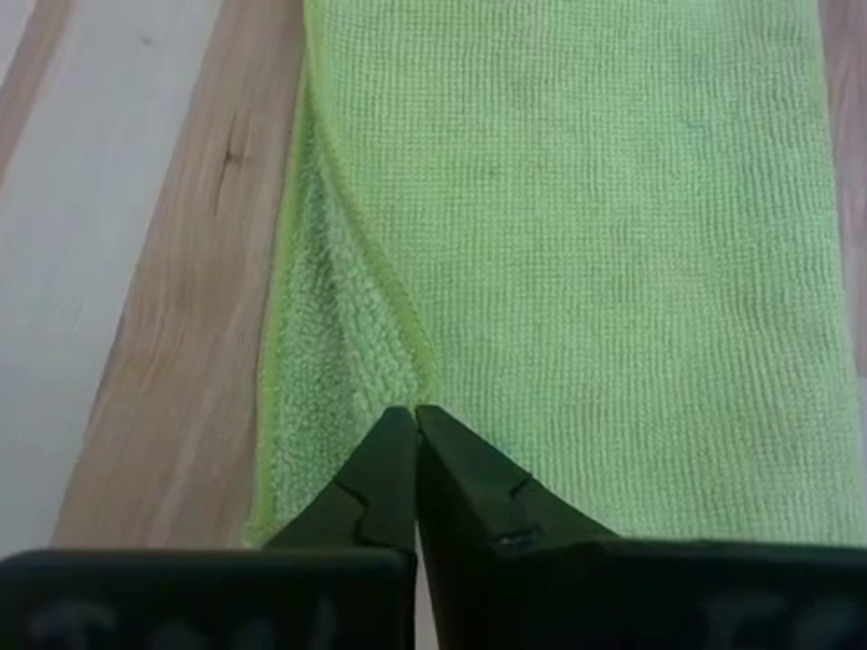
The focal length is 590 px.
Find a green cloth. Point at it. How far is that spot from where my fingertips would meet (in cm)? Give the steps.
Where the fingertips would meet: pixel (406, 429), depth ≈ 10.9 cm
Green cloth: pixel (557, 260), depth ≈ 14.7 cm
Ahead = object depth - fingertip depth = 14.7 - 10.9 = 3.8 cm
Right of the fingertips ≈ 4.1 cm
Down from the fingertips ≈ -3.6 cm
Total distance = √(ahead² + right² + down²) = √(3.8² + 4.1² + (-3.6)²) = 6.6 cm
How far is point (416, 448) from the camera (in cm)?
8.7
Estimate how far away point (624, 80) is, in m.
0.16
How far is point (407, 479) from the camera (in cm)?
7.5
